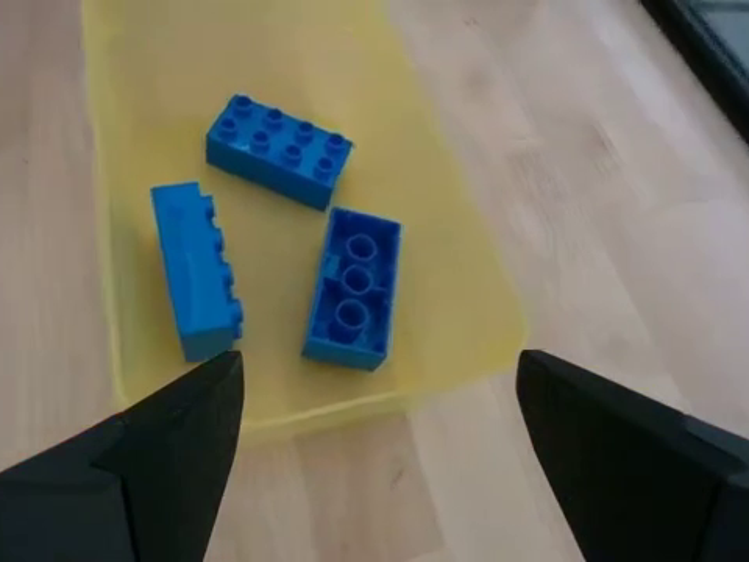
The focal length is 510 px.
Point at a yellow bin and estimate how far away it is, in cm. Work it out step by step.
Position in the image: (453, 258)
Opposite edges: (105, 224), (471, 193)
Size in pixels = √((471 − 105)² + (224 − 193)²) = 367 px
True size ≈ 18.3 cm
Distance from the camera = focal length × true size / size in pixels = 510 × 18.3 / 367 = 25.4 cm
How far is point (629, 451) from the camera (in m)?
0.071
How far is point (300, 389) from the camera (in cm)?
20.3
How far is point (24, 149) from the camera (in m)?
0.228
